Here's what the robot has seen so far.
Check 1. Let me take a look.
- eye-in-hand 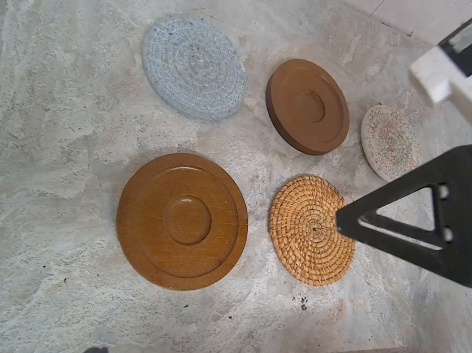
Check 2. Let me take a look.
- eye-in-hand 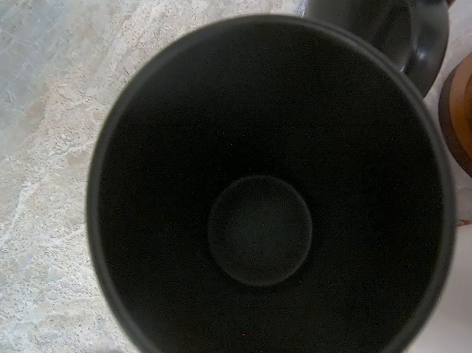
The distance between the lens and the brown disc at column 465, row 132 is 19.1 centimeters.
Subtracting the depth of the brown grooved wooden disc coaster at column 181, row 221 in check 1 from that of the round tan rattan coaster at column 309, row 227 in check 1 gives 5.1 centimeters.
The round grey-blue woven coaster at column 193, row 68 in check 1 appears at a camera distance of 30.1 centimeters.
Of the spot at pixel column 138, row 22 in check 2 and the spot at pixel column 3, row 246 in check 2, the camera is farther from the spot at pixel column 138, row 22 in check 2.
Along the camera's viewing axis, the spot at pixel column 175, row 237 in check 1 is 24.5 centimeters out.
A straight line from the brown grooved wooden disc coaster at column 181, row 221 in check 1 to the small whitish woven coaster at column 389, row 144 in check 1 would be 29.0 centimeters long.
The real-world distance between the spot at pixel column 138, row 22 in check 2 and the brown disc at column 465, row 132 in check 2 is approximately 24.8 centimeters.
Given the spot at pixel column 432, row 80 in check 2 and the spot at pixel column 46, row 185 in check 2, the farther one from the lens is the spot at pixel column 46, row 185 in check 2.
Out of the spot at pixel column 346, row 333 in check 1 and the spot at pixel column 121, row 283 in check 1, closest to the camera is the spot at pixel column 121, row 283 in check 1.
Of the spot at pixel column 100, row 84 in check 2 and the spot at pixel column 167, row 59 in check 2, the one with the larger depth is the spot at pixel column 100, row 84 in check 2.
